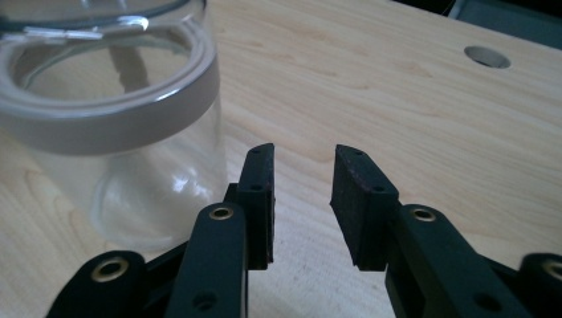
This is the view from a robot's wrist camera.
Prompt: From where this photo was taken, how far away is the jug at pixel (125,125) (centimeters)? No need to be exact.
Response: about 9cm

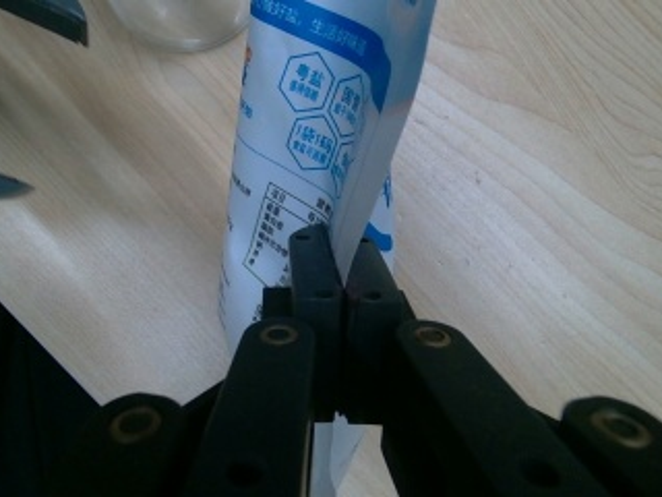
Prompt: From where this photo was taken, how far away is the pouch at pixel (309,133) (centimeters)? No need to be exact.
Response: about 12cm

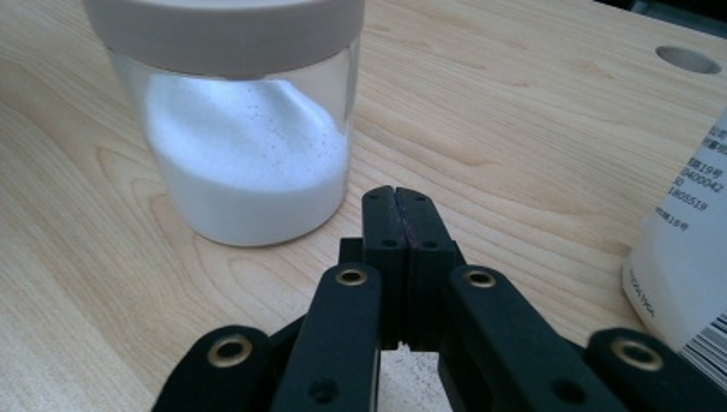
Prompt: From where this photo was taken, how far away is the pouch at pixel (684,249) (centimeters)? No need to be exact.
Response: about 11cm

